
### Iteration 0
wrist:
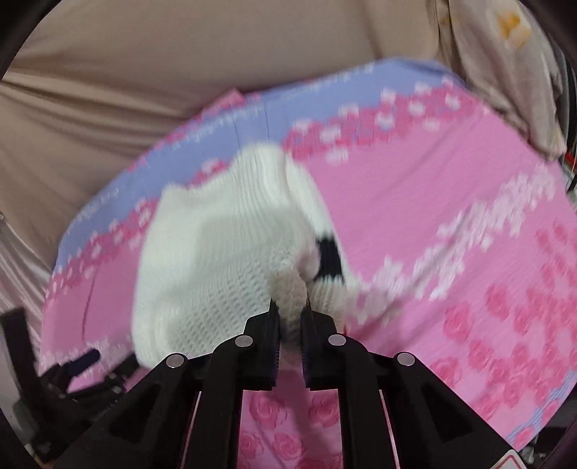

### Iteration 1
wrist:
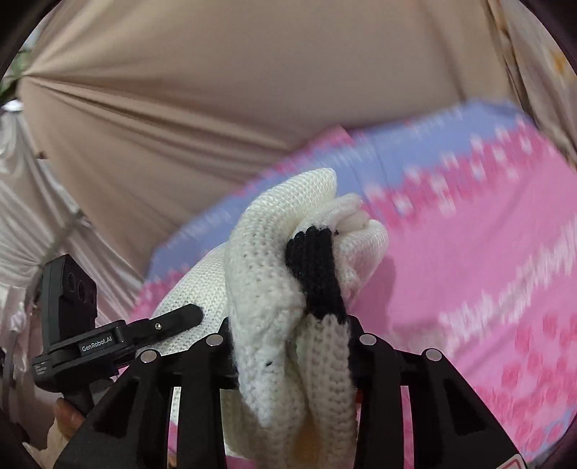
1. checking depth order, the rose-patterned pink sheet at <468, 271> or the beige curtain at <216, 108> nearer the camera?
I'd say the rose-patterned pink sheet.
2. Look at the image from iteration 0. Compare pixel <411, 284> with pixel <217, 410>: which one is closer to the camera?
That's pixel <217, 410>.
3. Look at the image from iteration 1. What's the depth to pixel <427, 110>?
Somewhere near 471 mm.
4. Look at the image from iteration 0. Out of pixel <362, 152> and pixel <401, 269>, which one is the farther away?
It would be pixel <362, 152>.
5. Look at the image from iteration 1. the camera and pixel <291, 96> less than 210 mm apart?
Nope.
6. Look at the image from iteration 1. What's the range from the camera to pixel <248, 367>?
Approximately 69 mm.
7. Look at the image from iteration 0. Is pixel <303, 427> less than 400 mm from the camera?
Yep.
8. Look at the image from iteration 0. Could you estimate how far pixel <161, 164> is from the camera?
Estimated at 448 mm.
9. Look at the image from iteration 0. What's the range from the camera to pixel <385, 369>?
Approximately 66 mm.
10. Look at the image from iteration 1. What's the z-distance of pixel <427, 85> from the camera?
Approximately 404 mm.
